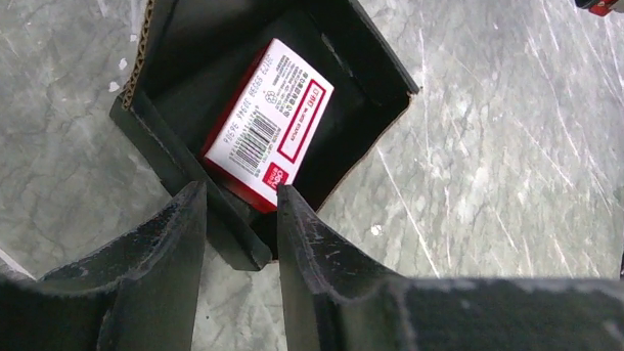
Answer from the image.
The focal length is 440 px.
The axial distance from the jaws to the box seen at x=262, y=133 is 0.036 m.
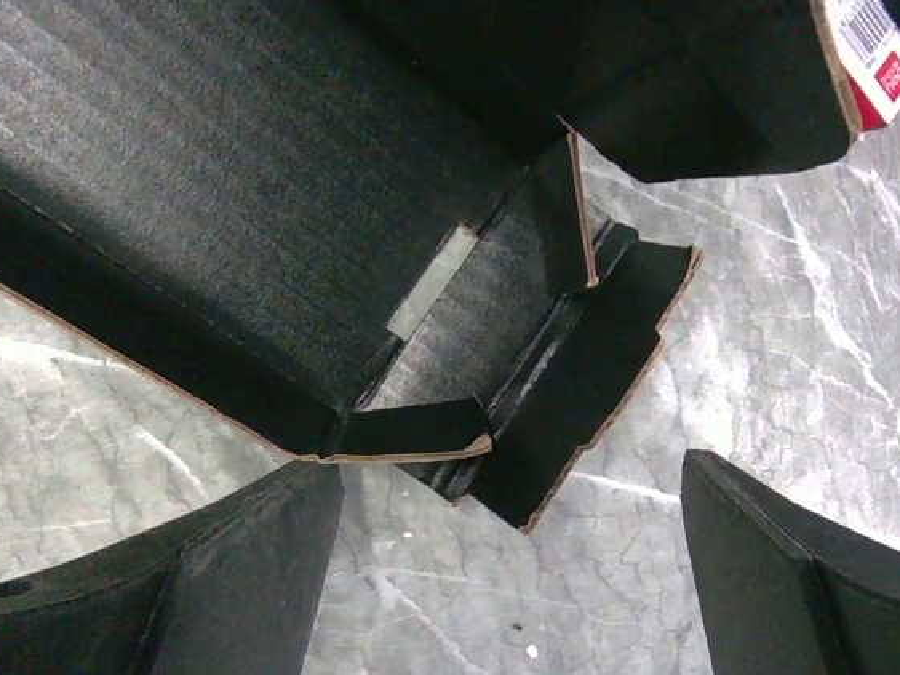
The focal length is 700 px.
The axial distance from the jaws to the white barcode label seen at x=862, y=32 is 0.106 m.
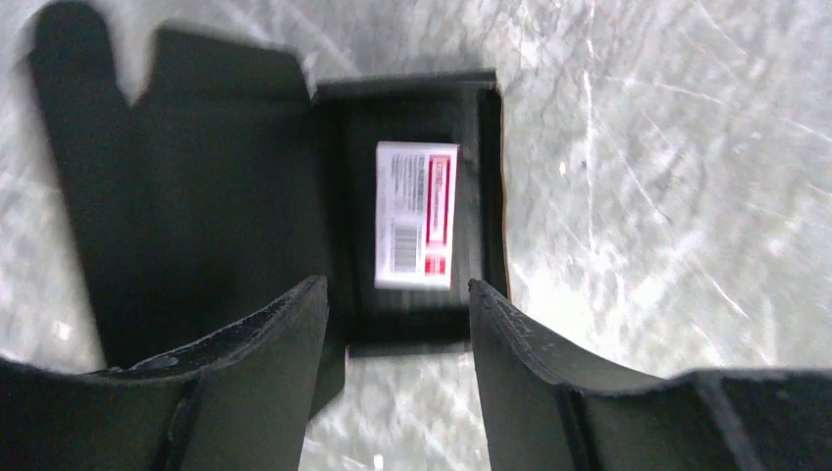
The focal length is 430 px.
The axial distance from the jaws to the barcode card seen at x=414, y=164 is 0.072 m.
